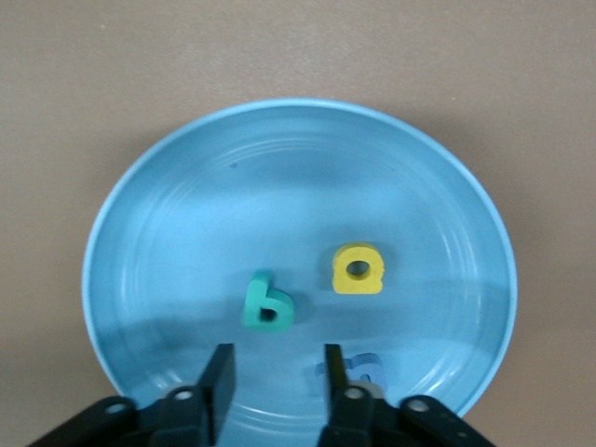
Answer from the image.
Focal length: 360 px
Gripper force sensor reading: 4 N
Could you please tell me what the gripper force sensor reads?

4 N

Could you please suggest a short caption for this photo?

Toy letters on a plate

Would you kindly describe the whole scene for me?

A round blue plate sits on a plain brownish surface, holding a few small, colorful letter-shaped pieces. One is yellow, one is teal, and a blue one is partly hidden near the gripper. Two black gripper fingers reach in from the bottom edge of the photo.

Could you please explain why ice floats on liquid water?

Ice floats because it is less dense than liquid water.

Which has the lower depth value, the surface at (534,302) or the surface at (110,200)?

the surface at (110,200)

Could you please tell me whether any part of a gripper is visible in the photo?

Yes, it is.

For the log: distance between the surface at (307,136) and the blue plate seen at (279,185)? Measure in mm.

26 mm

